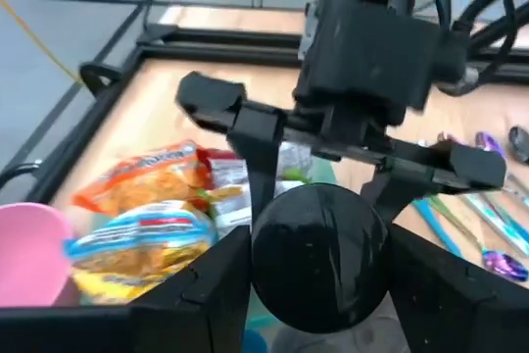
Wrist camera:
the black lid width (real):
0.04 m
